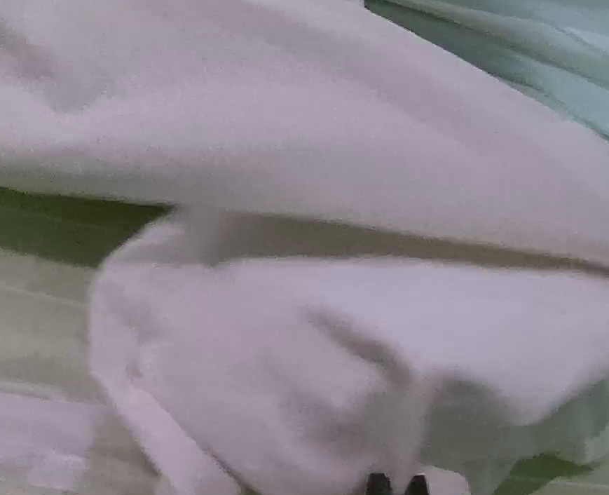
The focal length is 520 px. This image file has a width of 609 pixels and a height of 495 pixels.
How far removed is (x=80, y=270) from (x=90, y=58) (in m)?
0.098

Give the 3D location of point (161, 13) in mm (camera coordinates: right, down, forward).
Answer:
(-62, -99, 196)

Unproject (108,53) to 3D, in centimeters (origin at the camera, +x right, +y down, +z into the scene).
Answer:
(-8.5, -8.4, 20.0)

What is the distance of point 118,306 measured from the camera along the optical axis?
0.187m

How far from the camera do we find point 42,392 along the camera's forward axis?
0.197m

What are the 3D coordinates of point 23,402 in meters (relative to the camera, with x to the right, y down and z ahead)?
(-0.123, 0.057, 0.192)

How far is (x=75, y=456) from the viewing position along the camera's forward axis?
18.5 centimetres

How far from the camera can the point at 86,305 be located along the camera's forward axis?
0.227 metres

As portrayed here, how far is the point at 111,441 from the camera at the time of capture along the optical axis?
193 millimetres

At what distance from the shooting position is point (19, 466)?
0.175 m

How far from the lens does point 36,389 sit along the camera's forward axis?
0.197m

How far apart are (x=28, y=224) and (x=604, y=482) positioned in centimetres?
34.3

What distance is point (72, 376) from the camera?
0.205 m

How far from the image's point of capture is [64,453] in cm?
18.4
